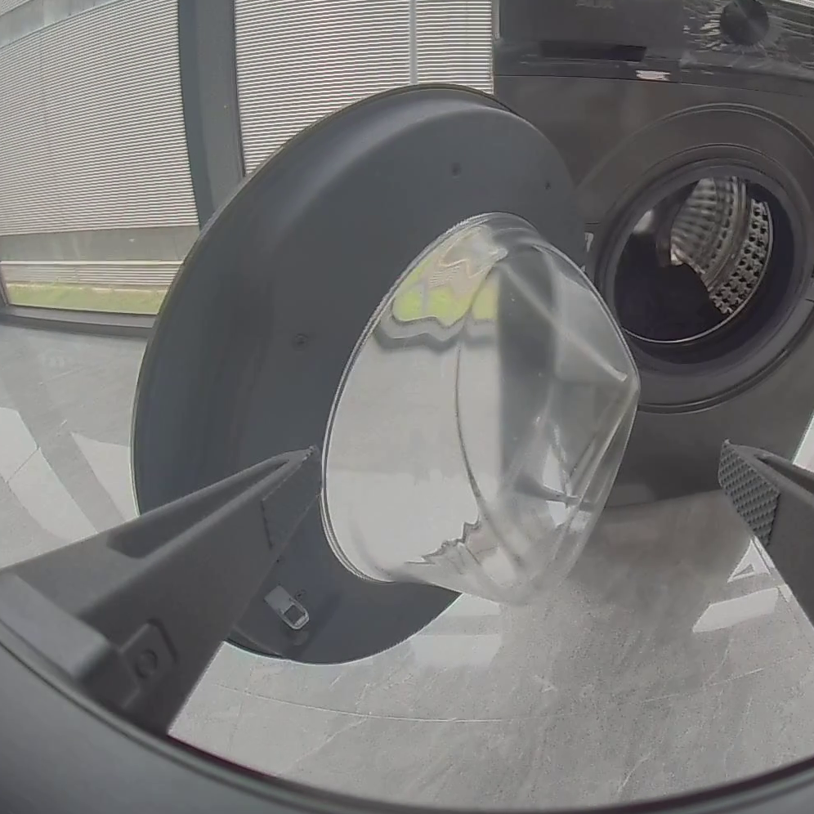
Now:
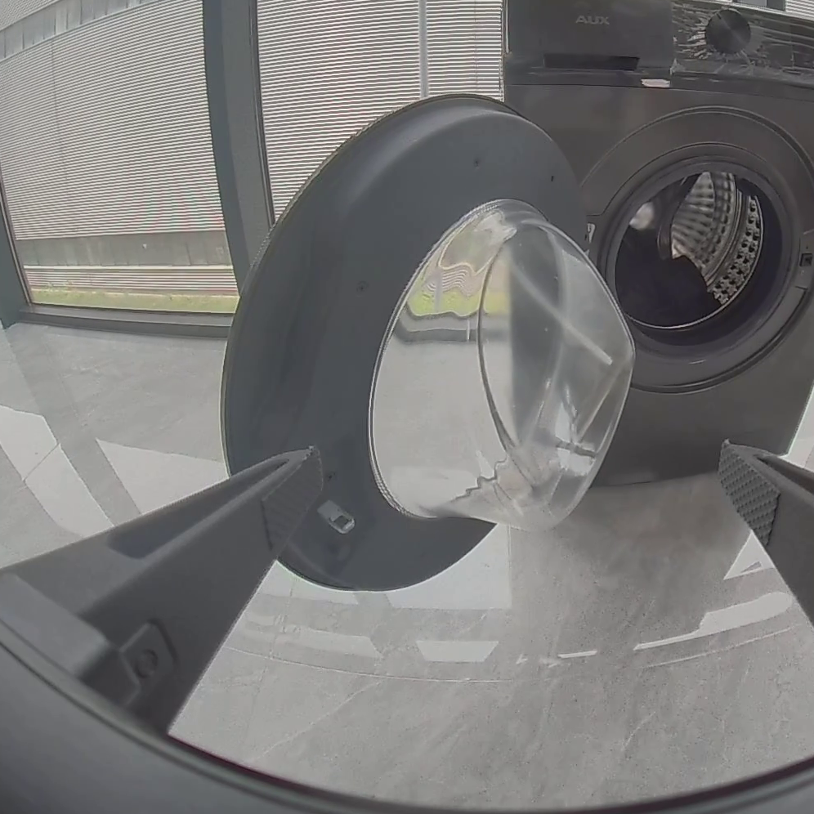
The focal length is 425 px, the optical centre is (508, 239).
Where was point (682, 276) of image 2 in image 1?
[683, 286]
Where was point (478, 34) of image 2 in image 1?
[469, 31]
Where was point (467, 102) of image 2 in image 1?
[446, 94]
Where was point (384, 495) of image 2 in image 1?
[349, 568]
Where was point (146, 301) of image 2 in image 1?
[123, 303]
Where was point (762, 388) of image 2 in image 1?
[768, 405]
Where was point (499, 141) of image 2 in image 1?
[484, 142]
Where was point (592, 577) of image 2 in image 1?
[586, 607]
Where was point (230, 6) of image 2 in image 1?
out of view
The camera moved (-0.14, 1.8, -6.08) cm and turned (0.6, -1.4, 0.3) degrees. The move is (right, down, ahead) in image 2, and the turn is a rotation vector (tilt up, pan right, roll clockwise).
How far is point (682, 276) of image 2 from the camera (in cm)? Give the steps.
Same point in image 1: (683, 286)
Lens distortion: too large to triangulate
Estimated depth: about 75.8 cm
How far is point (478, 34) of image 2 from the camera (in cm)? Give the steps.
Same point in image 1: (469, 31)
Lens distortion: too large to triangulate
Estimated depth: about 106.5 cm
